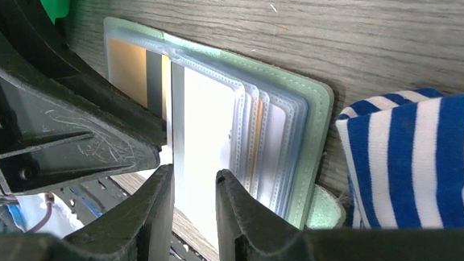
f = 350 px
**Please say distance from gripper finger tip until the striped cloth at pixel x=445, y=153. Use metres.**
0.095 m

